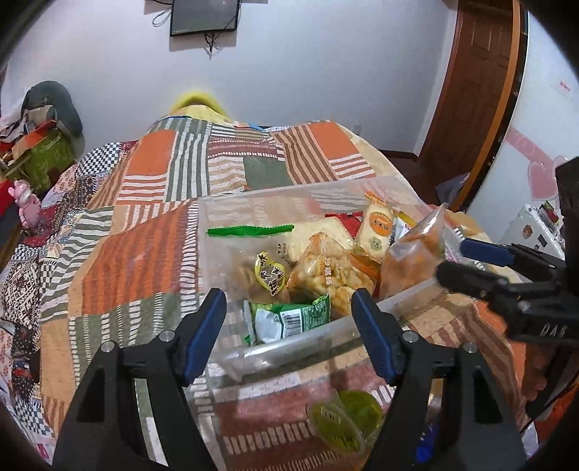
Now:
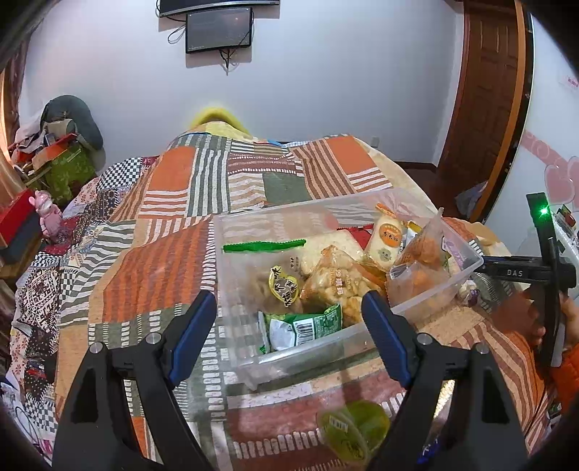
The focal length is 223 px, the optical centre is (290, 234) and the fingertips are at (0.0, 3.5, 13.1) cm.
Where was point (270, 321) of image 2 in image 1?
[256, 311]
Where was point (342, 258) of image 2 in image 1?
[332, 246]
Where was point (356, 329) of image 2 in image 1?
[345, 323]
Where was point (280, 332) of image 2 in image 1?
[266, 322]
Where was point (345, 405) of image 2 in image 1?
[337, 396]
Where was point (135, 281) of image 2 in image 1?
[113, 270]
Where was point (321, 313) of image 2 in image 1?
[309, 304]
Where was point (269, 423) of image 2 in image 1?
[258, 416]
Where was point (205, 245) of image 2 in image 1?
[184, 230]
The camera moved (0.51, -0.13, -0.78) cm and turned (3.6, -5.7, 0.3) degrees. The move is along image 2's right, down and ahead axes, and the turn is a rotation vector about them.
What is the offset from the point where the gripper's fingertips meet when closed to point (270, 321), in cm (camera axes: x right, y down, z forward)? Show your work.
Same point in image 1: (256, 311)
Lens distortion: small
Without the rotation = (256, 311) rotated by (-3.6, 5.7, -0.3) degrees = (278, 326)
Disparity in x = 278 − 270 = 8 px, too small to triangulate
Depth by eye ≈ 15.9 cm
Right of the camera ≈ -1.5 cm
Down from the camera ≈ 6.5 cm
From the fingertips = (right, down, depth) − fingertips = (-1.5, 6.5, 15.9) − (0.0, 3.5, 13.1) = (-1.5, 3.0, 2.8) cm
Between the fingers? no
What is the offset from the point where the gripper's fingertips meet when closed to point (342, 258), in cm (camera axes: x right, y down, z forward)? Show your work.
Same point in image 1: (332, 246)
Lens distortion: too large to triangulate
Depth by eye ≈ 18.9 cm
Right of the camera = (x − centre x) × depth ÷ focal length = (342 − 290) × 18.9 ÷ 223 = 4.4 cm
Down from the camera = (y − centre y) × depth ÷ focal length = (258 − 234) × 18.9 ÷ 223 = 2.0 cm
From the fingertips = (right, down, depth) − fingertips = (4.4, 2.0, 18.9) − (0.0, 3.5, 13.1) = (4.4, -1.5, 5.8) cm
Between the fingers? no
